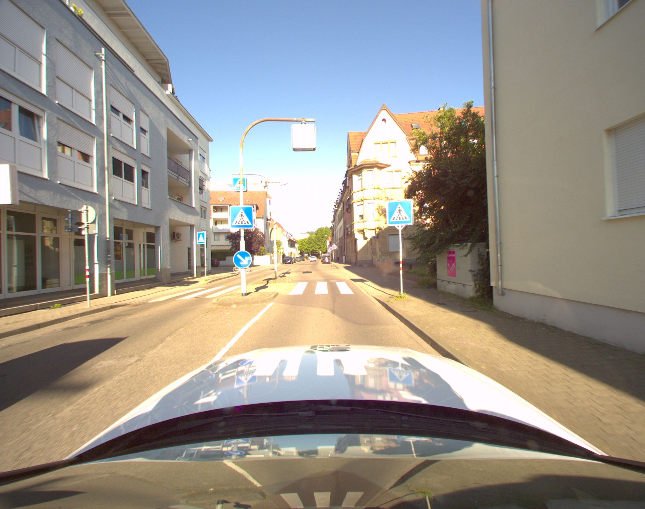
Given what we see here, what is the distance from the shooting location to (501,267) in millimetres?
5564

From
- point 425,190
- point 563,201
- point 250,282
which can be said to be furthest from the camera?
point 250,282

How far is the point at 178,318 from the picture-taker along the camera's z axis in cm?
634

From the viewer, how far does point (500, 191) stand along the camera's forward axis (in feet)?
18.1

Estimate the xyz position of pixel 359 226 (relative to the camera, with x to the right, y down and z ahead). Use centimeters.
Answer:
(356, -282, 2630)

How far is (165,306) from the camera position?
27.5 ft

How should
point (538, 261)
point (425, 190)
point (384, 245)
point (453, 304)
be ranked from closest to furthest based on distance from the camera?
1. point (538, 261)
2. point (453, 304)
3. point (425, 190)
4. point (384, 245)

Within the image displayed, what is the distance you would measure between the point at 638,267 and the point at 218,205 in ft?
166

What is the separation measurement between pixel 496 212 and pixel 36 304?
13784mm

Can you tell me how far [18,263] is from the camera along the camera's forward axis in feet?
28.9

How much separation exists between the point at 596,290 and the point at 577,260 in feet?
1.68

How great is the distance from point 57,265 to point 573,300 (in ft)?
53.7

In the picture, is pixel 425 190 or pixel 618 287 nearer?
pixel 618 287

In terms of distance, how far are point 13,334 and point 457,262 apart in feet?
38.0

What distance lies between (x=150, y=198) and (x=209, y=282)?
19.1ft

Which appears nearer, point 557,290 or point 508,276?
point 557,290

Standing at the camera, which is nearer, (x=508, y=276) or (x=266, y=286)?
(x=508, y=276)

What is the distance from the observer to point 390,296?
26.9 ft

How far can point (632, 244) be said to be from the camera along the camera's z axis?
10.6 feet

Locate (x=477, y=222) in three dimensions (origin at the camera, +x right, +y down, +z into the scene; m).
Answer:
(4.63, -0.92, 7.40)

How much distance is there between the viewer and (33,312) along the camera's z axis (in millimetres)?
7436

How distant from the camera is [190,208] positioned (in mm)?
17361

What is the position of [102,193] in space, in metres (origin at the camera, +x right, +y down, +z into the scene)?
(-9.40, -2.47, 10.11)
